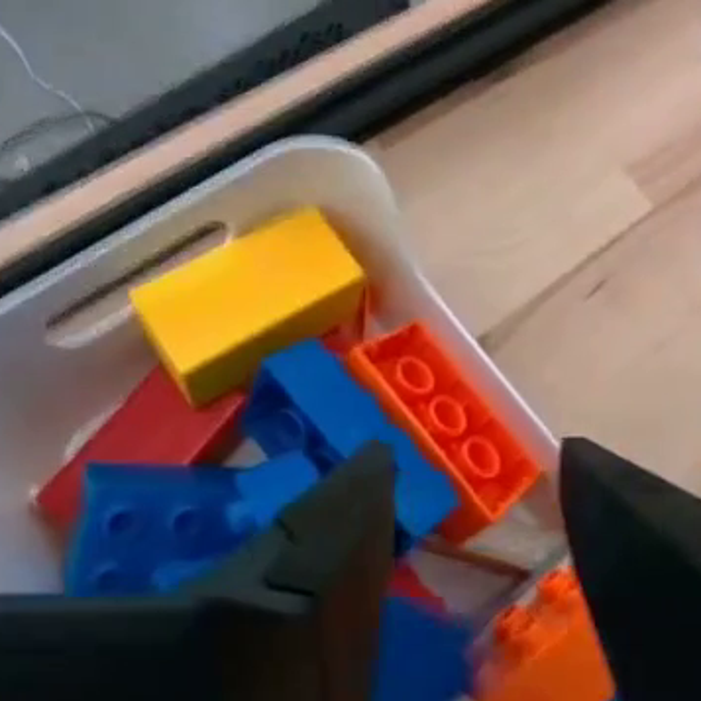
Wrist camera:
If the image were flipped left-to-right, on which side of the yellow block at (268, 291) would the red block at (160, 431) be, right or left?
right
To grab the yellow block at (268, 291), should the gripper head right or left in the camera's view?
left
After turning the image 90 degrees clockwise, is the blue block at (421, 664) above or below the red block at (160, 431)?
below
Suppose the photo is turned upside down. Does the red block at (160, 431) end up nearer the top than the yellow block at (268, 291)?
yes
